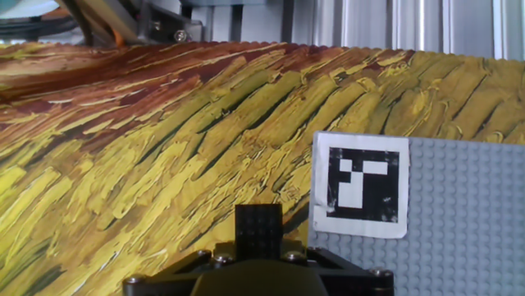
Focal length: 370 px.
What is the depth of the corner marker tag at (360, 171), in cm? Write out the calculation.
True size ≈ 7.1 cm
Endpoints: (357, 234), (362, 134)
Apparent size = √((362 − 357)² + (234 − 134)²) = 100 px
Depth = focal length × true size ÷ apparent size = 370 × 7.1 ÷ 100 = 26.3 cm
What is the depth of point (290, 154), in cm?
27.1
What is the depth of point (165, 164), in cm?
27.3
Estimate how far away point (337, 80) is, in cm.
27.8
